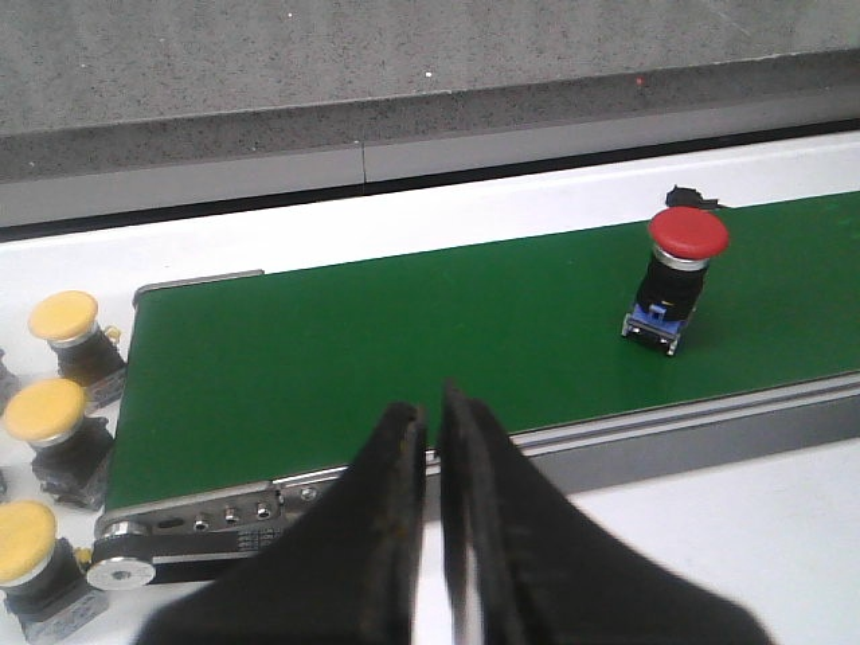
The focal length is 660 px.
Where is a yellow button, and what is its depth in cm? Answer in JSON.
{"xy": [63, 316], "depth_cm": 39.0}
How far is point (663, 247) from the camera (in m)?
0.324
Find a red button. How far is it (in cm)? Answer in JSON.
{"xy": [691, 234], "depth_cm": 32.2}
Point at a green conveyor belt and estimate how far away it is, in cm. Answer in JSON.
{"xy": [266, 375], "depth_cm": 36.2}
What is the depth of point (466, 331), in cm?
38.4
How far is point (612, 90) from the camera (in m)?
0.572
